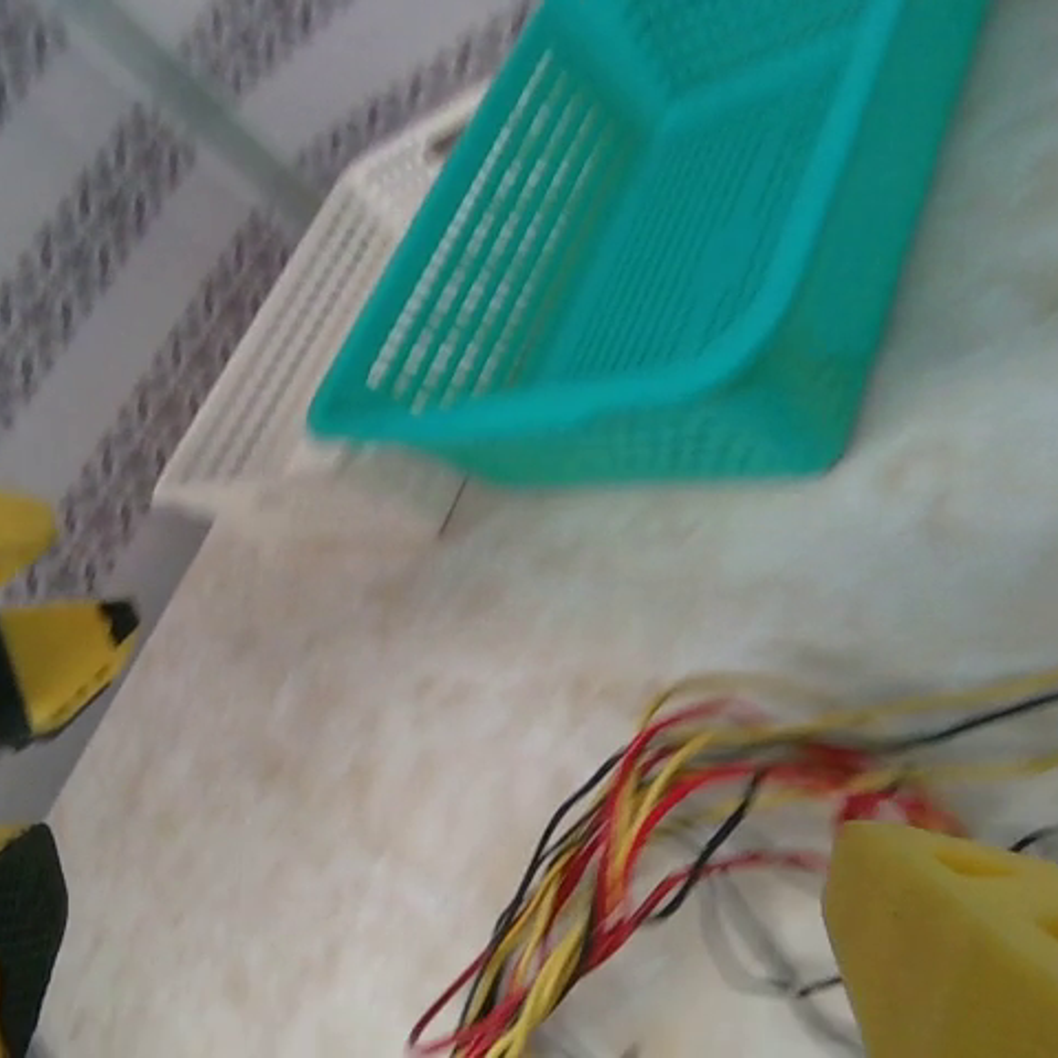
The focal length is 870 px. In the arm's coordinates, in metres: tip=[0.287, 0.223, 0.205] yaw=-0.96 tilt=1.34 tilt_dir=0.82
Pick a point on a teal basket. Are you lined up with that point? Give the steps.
Teal basket: pixel (642, 276)
Going straight down, the gripper lands: below the image
Gap right in the image ≈ -0.006 m
Gap up in the image ≈ 0.403 m
Image right, in the arm's axes = (cos(yaw), sin(yaw)) = (cos(-0.96), sin(-0.96)) = (0.574, -0.819)
Image up, in the arm's axes = (-sin(yaw), cos(yaw)) = (0.819, 0.574)
Move = gap right × image right + gap up × image up = -0.006 × (0.574, -0.819) + 0.403 × (0.819, 0.574) = (0.327, 0.236) m
New position = tip + move = (0.287, 0.223) + (0.327, 0.236) = (0.614, 0.459) m
Length of the move = √(0.327² + 0.236²) = 0.403 m
Lined up (within 0.02 m)? 0.403 ≥ 0.02, so no
